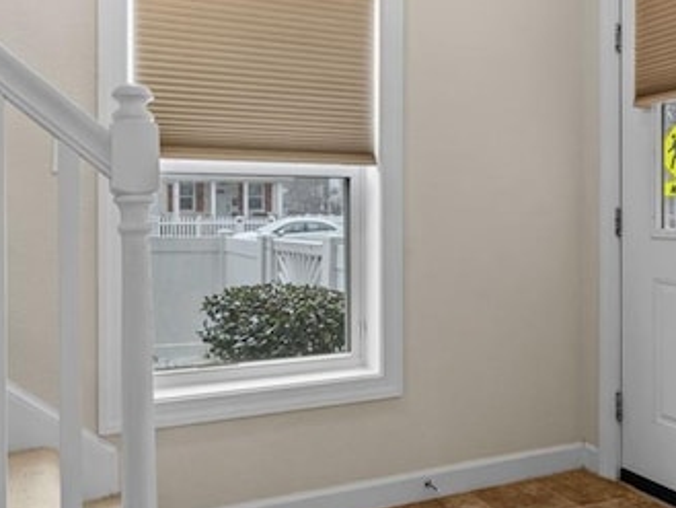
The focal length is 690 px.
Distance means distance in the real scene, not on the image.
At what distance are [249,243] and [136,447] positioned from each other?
1398mm

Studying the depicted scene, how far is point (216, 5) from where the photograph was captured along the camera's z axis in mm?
2341

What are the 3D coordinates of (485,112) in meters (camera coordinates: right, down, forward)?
(0.61, -0.59, 2.81)

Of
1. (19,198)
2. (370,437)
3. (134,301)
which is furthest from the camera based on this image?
(370,437)

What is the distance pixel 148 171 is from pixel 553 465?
7.97 feet

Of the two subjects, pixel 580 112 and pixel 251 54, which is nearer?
pixel 251 54

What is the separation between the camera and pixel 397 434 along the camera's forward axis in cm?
272

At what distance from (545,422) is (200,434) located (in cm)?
149

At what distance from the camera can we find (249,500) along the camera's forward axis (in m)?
2.48

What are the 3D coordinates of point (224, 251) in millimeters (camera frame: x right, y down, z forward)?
(-409, -10, 2526)

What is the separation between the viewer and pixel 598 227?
2.94m

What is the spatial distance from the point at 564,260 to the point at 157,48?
189 centimetres

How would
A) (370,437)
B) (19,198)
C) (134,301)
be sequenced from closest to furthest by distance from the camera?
1. (134,301)
2. (19,198)
3. (370,437)

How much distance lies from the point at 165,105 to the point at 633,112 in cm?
185

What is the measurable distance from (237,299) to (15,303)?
745mm

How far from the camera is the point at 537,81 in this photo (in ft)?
9.50

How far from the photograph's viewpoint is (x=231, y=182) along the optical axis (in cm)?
251

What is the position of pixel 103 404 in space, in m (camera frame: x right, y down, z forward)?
(-0.75, 0.48, 2.28)

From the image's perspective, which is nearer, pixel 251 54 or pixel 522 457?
pixel 251 54

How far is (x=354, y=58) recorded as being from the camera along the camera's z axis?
2559 mm

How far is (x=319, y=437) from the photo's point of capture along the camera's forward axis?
8.50 ft

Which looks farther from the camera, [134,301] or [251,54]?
[251,54]

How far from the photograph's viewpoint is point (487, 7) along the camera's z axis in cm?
278
